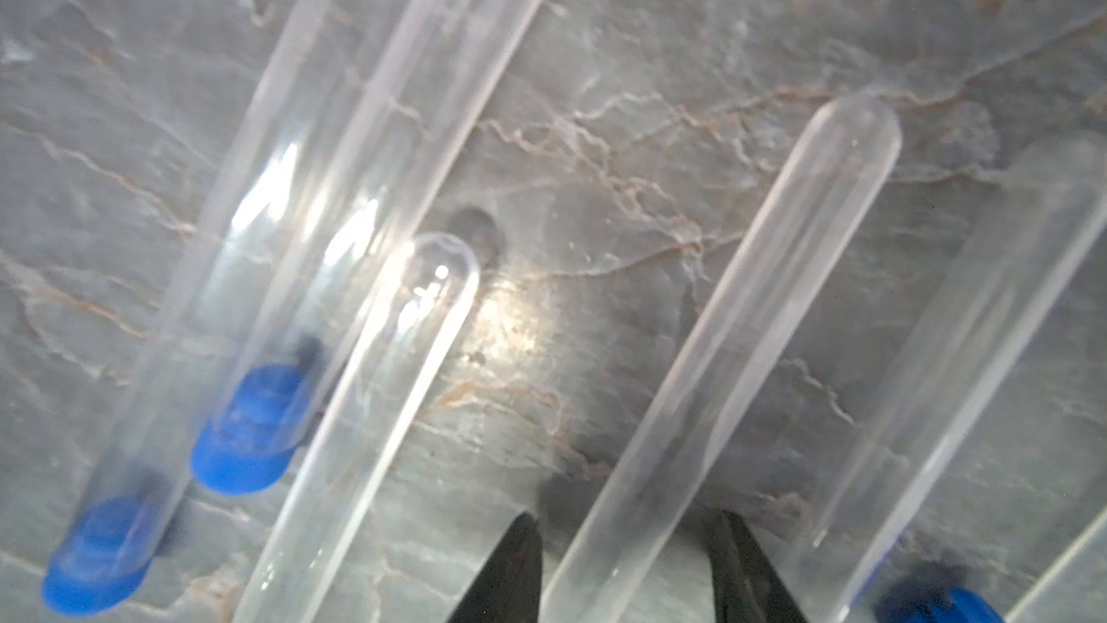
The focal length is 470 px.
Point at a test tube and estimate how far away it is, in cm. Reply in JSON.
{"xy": [841, 161], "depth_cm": 7.8}
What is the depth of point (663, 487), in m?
0.094
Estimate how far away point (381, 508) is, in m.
0.101
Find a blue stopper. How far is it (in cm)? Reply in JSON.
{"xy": [238, 461], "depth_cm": 8.5}
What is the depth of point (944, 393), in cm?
8.6
